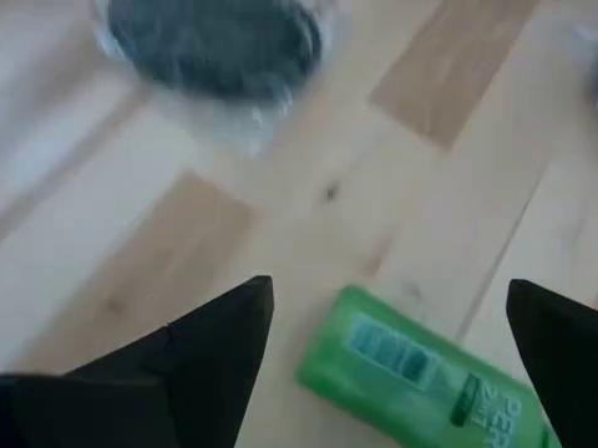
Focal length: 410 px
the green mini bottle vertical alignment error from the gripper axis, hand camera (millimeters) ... down 37
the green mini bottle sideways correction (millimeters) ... right 8
